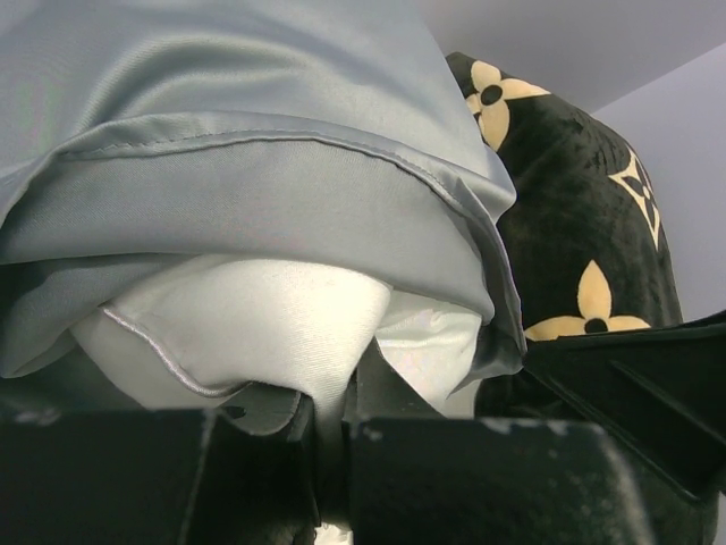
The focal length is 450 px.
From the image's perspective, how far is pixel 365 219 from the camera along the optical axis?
0.402ft

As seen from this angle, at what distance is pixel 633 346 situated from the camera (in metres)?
0.179

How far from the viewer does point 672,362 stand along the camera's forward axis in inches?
6.70

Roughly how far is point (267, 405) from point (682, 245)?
2.603ft

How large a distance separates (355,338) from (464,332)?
0.183ft

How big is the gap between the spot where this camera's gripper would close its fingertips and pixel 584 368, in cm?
11.0

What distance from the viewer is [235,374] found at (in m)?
0.105

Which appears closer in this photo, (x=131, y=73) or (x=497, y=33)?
(x=131, y=73)

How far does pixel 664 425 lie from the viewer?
0.168m

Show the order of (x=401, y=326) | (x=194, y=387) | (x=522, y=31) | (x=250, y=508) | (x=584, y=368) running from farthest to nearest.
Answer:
(x=522, y=31)
(x=584, y=368)
(x=401, y=326)
(x=194, y=387)
(x=250, y=508)

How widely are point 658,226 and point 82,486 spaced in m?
0.728

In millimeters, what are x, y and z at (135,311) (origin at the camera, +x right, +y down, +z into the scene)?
(-61, 9, 121)

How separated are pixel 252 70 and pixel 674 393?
188 millimetres

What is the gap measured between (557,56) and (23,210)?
2.545 feet

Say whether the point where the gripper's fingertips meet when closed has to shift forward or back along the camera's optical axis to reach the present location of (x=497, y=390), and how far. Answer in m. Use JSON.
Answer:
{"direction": "forward", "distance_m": 0.372}

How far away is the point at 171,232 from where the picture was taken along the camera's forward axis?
11.0cm

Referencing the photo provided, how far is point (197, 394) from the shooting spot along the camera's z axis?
0.108m

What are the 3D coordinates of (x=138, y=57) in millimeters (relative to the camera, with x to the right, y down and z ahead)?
(-60, -60, 120)

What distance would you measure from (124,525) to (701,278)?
813 mm

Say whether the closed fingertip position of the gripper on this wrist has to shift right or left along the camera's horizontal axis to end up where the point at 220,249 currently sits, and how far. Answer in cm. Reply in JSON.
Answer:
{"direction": "left", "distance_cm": 3.0}

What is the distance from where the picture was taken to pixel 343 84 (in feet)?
0.439

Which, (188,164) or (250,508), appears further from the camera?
(188,164)

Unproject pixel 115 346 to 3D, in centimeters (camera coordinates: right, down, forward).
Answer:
(-6.7, 1.9, 12.2)

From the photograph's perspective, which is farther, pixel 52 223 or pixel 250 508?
pixel 52 223

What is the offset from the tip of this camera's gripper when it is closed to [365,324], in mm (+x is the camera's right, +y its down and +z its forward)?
(6, -5, -36)

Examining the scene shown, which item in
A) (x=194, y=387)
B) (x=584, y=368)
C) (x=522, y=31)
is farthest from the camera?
(x=522, y=31)

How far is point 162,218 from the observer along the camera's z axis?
0.110m
